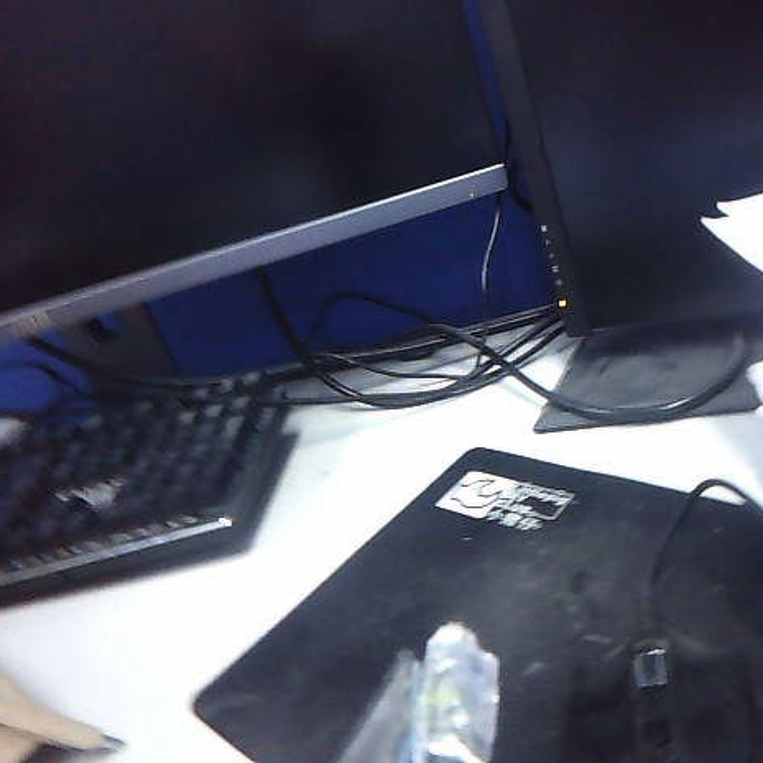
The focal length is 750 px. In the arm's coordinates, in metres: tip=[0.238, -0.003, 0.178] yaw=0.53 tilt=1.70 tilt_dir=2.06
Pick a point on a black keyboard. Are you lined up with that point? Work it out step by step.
Black keyboard: pixel (137, 487)
Going straight down, the gripper lands: below the picture
Offset right in the picture ≈ -0.242 m
Offset up in the picture ≈ 0.298 m
Picture right, in the arm's axes = (cos(yaw), sin(yaw)) = (cos(0.53), sin(0.53)) = (0.863, 0.506)
Picture up, in the arm's axes = (-sin(yaw), cos(yaw)) = (-0.506, 0.863)
Move = offset right · picture right + offset up · picture up = -0.242 · (0.863, 0.506) + 0.298 · (-0.506, 0.863) = (-0.360, 0.135) m
Goal = tip + move = (0.238, -0.003) + (-0.360, 0.135) = (-0.122, 0.132) m
Distance to move = √((-0.360)² + 0.135²) = 0.384 m
Lined up (within 0.02 m)? 0.384 ≥ 0.02, so no
